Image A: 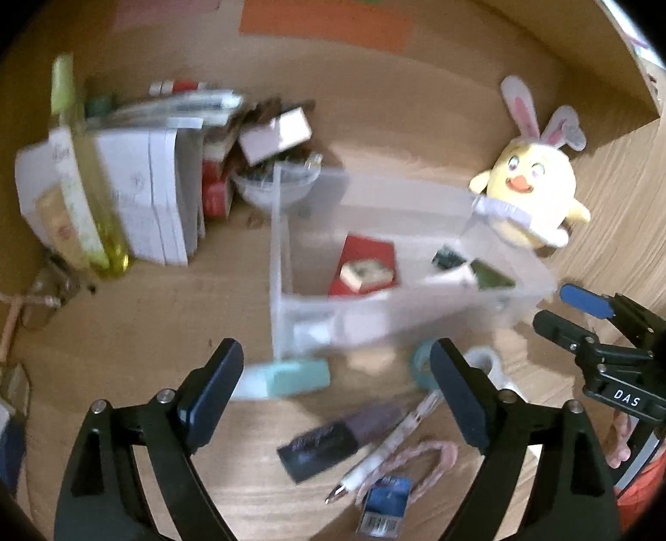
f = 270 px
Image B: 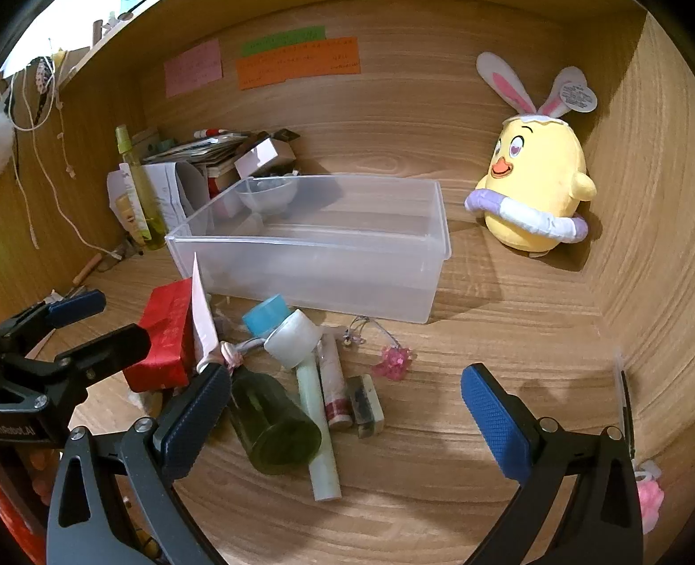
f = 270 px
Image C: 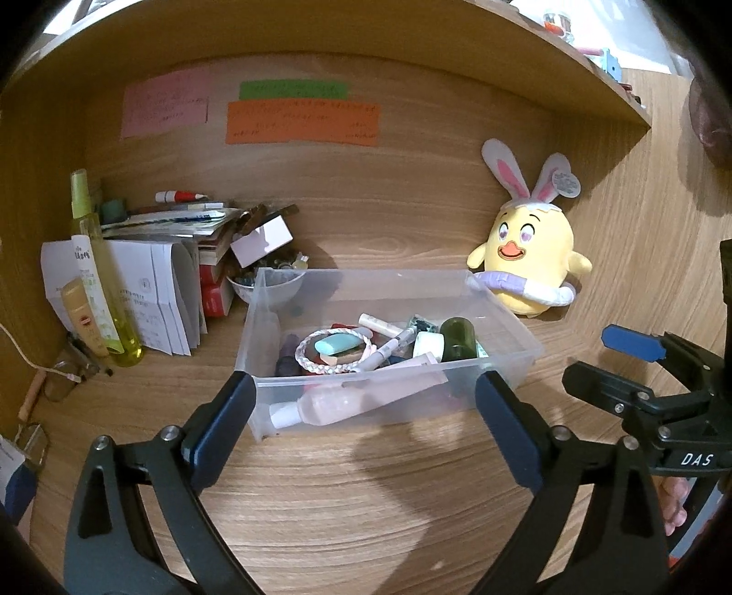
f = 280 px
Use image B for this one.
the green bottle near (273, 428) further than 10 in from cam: no
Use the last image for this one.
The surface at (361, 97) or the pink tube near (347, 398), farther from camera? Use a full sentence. In terms of distance to the camera, between the surface at (361, 97) and the pink tube near (347, 398) the larger belongs to the surface at (361, 97).
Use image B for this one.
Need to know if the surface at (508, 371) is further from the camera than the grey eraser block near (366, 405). yes
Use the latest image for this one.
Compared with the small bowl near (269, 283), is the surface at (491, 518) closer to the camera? yes
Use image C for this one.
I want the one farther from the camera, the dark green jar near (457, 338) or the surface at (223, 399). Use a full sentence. In terms of distance to the camera, between the dark green jar near (457, 338) and the surface at (223, 399) the larger belongs to the dark green jar near (457, 338).
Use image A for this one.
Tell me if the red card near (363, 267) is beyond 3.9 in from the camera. yes
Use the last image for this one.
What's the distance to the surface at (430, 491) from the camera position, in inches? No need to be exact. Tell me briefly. The camera depth at the surface at (430, 491) is 7 in.
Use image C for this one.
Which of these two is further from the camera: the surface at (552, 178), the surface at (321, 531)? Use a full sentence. Comparing how far the surface at (552, 178) and the surface at (321, 531) are from the camera, the farther is the surface at (552, 178).
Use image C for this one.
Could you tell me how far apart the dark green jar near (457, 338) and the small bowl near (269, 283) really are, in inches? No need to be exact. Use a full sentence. The segment joining the dark green jar near (457, 338) and the small bowl near (269, 283) has a length of 8 in.
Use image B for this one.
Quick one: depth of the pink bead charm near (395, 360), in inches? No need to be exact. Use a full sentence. From the lens, the pink bead charm near (395, 360) is about 8 in away.
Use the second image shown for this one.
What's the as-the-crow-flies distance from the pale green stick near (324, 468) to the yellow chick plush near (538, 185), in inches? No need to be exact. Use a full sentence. The pale green stick near (324, 468) and the yellow chick plush near (538, 185) sit about 12 in from each other.
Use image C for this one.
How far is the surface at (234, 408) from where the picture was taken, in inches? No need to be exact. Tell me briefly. The surface at (234, 408) is at a depth of 3 in.
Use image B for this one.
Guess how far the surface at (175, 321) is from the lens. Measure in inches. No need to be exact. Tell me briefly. The camera depth at the surface at (175, 321) is 8 in.
